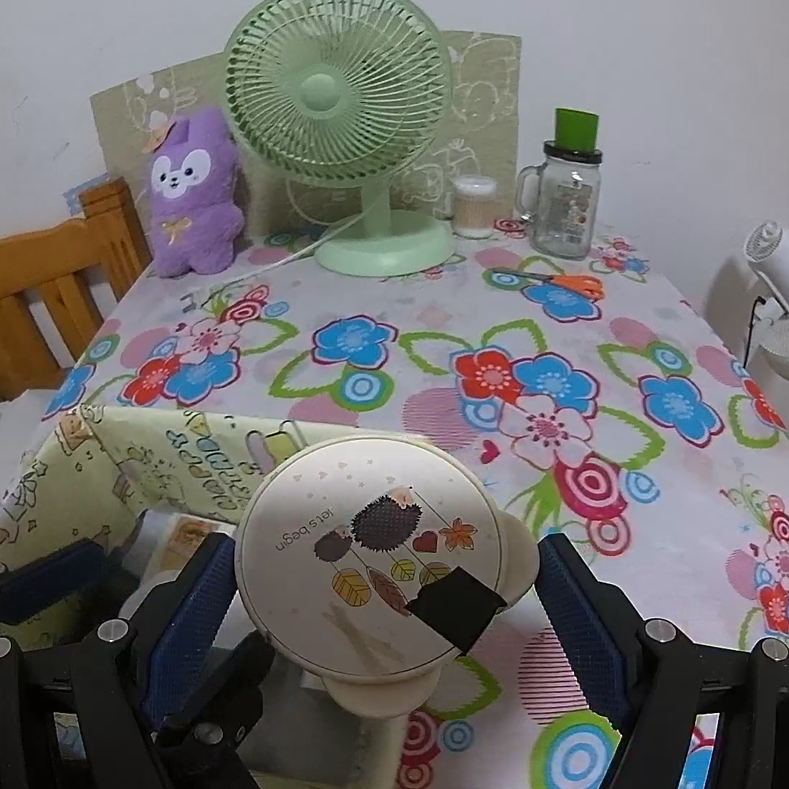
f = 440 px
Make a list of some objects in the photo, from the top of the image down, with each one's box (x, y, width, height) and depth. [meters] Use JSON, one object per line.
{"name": "purple plush toy", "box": [150, 107, 94, 170], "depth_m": 0.465}
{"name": "small glass jar", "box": [516, 142, 86, 117], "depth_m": 0.454}
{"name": "small glass jar", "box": [451, 176, 47, 63], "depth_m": 0.496}
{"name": "orange scissors", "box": [494, 269, 110, 32], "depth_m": 0.437}

